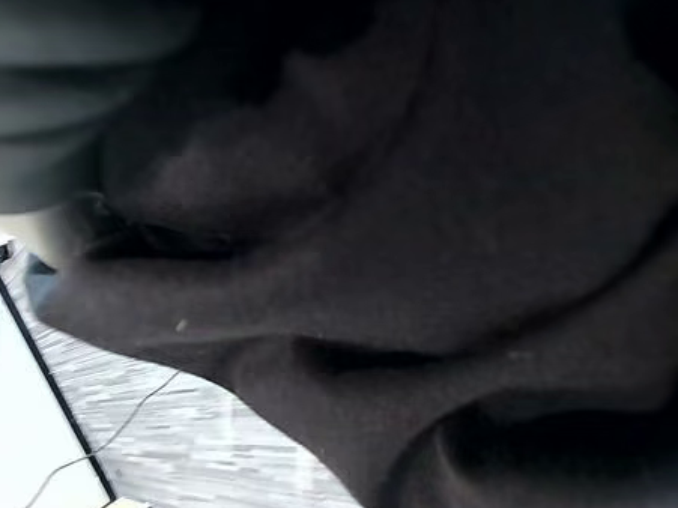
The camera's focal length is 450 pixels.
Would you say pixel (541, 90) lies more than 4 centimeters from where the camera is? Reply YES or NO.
YES.
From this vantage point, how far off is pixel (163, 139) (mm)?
About 63 millimeters.
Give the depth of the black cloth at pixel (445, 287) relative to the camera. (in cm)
About 6.1 centimeters.
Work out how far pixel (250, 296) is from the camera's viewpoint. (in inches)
About 2.5 inches.
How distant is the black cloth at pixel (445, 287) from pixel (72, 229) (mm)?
About 61 millimeters.
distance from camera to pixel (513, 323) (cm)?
About 6.2 centimeters.
